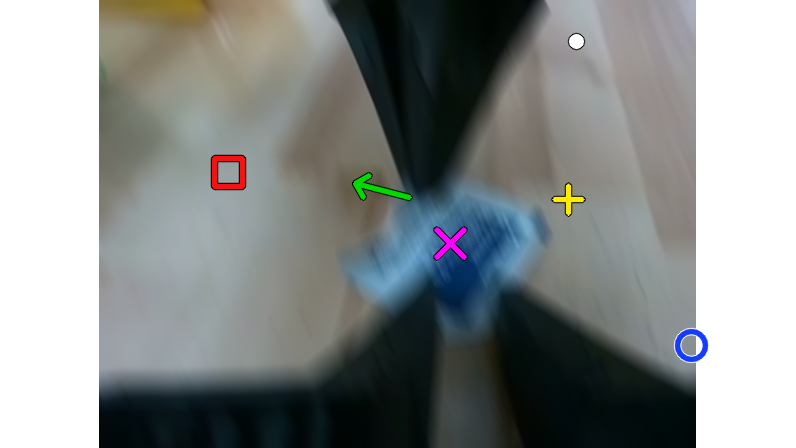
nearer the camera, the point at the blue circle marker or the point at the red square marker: The point at the blue circle marker.
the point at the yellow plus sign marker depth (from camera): 10.6 centimetres.
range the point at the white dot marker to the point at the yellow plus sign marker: 8.6 centimetres.
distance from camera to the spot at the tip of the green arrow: 11.6 centimetres.
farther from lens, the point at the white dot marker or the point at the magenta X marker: The point at the white dot marker.
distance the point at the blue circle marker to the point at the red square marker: 12.7 centimetres.
